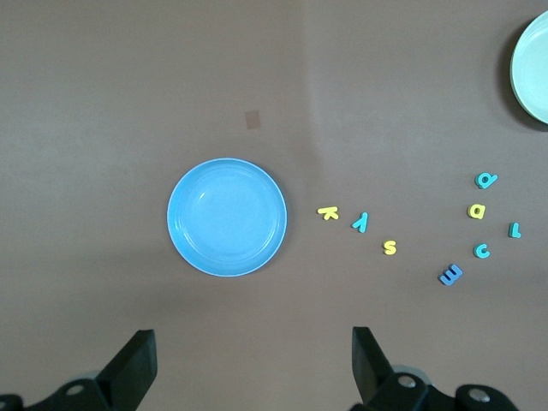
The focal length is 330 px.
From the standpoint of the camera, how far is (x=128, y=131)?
1.830 ft

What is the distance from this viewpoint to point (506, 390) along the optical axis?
0.605 metres

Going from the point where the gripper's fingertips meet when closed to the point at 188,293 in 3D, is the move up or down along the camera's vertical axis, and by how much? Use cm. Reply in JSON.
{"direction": "down", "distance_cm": 8.6}

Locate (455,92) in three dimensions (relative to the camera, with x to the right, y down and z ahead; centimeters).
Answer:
(30.5, -19.9, 56.0)

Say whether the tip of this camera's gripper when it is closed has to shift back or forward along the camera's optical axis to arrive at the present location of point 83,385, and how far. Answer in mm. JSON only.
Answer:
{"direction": "back", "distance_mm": 59}

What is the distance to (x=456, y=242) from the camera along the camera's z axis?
58.1 cm

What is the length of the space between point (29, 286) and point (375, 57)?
715mm

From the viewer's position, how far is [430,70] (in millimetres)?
556

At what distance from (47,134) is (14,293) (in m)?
0.285

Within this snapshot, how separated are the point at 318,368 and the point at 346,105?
0.467m

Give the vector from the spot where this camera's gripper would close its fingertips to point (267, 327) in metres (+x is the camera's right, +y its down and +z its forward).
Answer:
(-0.006, 0.148, 0.425)

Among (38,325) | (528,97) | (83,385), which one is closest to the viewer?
(83,385)

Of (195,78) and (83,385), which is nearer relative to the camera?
(83,385)

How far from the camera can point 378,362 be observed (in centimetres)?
11.7

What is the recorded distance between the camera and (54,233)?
57.0 centimetres

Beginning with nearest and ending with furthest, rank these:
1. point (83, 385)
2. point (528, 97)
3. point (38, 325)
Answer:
point (83, 385), point (528, 97), point (38, 325)

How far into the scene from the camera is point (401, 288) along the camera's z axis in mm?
587

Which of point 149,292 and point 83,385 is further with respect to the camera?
point 149,292

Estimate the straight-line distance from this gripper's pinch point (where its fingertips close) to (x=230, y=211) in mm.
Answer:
412

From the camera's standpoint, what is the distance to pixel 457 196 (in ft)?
1.886

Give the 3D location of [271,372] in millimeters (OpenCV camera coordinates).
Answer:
(-9, 294, 597)

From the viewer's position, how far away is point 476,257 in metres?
0.584

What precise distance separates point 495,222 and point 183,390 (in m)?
0.632

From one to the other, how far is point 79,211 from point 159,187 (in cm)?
14.6

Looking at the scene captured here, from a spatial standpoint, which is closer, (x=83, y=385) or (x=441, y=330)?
(x=83, y=385)

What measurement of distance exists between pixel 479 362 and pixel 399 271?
0.753ft

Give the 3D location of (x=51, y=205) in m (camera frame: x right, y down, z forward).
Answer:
(-0.387, -0.006, 0.566)
